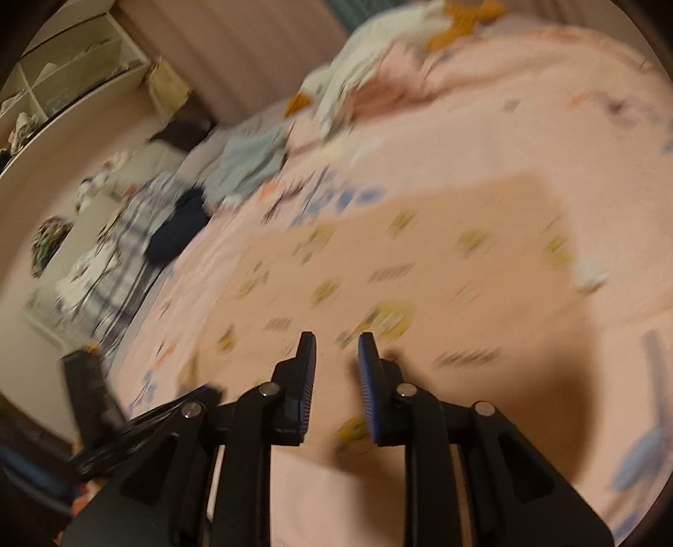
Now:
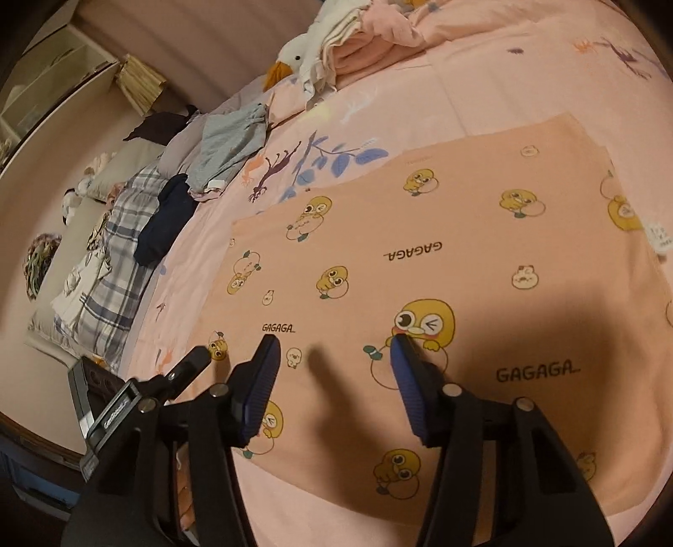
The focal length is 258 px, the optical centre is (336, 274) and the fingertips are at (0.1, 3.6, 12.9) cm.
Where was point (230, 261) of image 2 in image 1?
[240, 272]
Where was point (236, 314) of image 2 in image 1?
[241, 317]
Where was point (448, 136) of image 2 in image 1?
[435, 183]
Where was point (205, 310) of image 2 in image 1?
[213, 312]
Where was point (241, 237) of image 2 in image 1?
[252, 253]
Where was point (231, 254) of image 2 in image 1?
[242, 266]
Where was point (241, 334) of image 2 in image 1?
[247, 331]
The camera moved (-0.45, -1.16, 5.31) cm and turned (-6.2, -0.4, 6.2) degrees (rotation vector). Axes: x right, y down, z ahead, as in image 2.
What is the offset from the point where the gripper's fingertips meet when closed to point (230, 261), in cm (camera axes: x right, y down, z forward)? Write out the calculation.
Same point in image 1: (240, 272)
Lens distortion: too large to triangulate
Estimated depth ≈ 27.2 cm
Right of the camera ≈ -11.9 cm
Down from the camera ≈ -1.5 cm
Offset = (right, down, depth) − fingertips = (-11.9, -1.5, 27.2) − (0.1, 3.6, 12.9) = (-12.0, -5.1, 14.3) cm
Between the fingers? no
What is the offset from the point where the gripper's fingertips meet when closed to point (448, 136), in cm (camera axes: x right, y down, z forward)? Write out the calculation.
Same point in image 1: (435, 183)
Lens distortion: too large to triangulate
Estimated depth ≈ 18.0 cm
Right of the camera ≈ 9.4 cm
Down from the camera ≈ -11.7 cm
Offset = (right, down, depth) − fingertips = (9.4, -11.7, 18.0) − (0.1, 3.6, 12.9) = (9.3, -15.3, 5.1) cm
Between the fingers? no
